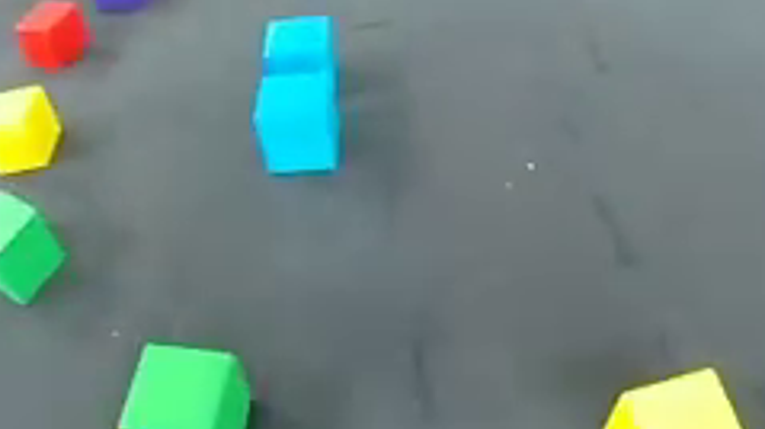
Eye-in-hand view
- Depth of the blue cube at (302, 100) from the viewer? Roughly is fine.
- 27 cm
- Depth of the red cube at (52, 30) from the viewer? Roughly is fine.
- 34 cm
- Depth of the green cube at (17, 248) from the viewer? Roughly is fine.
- 23 cm
